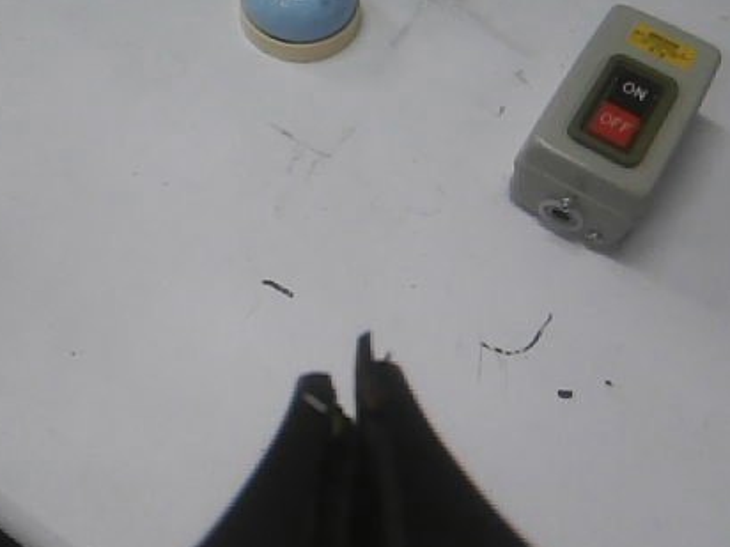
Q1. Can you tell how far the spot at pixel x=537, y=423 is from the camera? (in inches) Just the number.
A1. 14.6

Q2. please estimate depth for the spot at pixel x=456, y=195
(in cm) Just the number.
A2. 41.3

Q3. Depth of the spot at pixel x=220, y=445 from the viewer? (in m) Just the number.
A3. 0.355

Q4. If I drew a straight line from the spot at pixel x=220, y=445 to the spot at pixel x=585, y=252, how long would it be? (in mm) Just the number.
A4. 185

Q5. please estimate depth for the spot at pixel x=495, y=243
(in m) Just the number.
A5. 0.404

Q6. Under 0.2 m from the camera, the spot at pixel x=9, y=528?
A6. no

